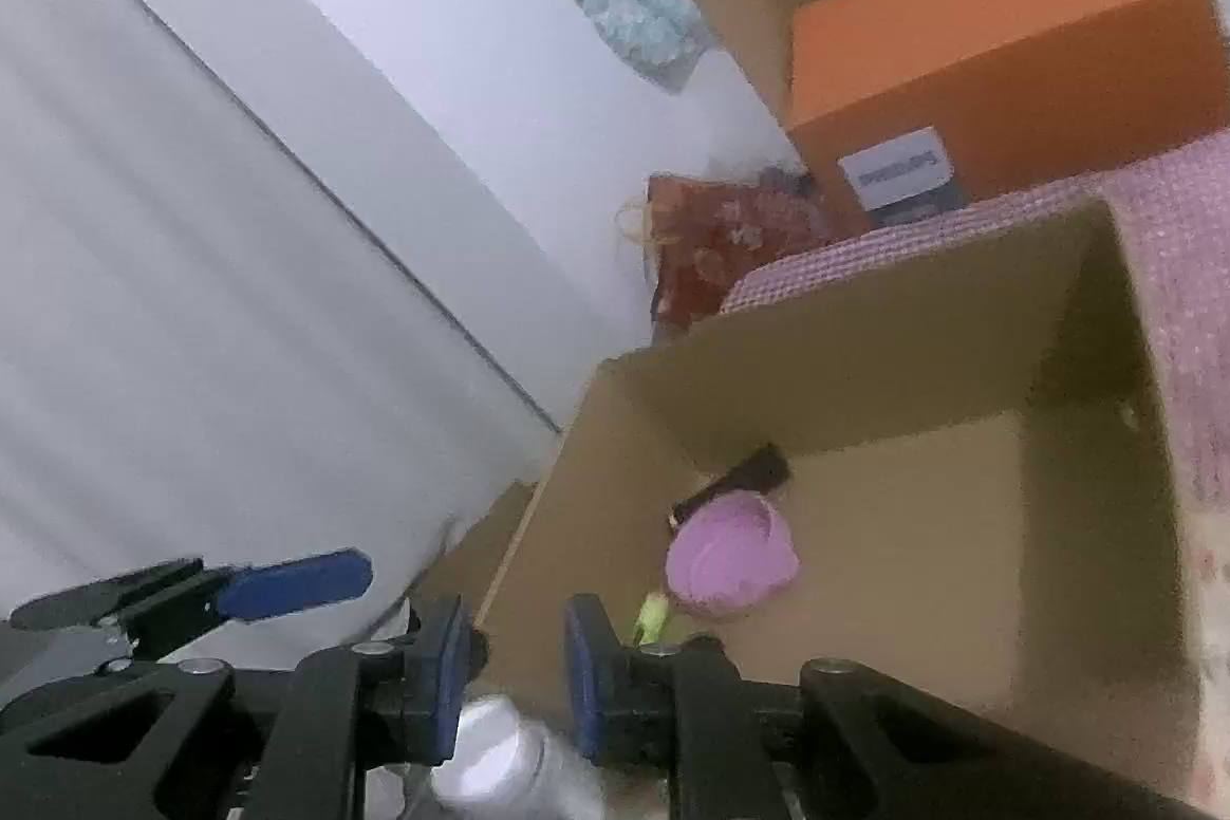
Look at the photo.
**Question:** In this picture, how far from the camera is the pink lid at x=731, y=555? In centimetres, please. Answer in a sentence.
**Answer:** The pink lid at x=731, y=555 sits 41.3 centimetres from the camera.

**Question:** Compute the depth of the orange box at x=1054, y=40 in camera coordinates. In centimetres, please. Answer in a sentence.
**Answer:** The depth of the orange box at x=1054, y=40 is 45.1 centimetres.

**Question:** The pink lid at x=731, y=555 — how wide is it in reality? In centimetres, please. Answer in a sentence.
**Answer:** In reality, the pink lid at x=731, y=555 is 7.2 centimetres wide.

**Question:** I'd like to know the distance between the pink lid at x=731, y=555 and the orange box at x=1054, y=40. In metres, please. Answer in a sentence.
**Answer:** The actual distance between the pink lid at x=731, y=555 and the orange box at x=1054, y=40 is close to 0.475 metres.

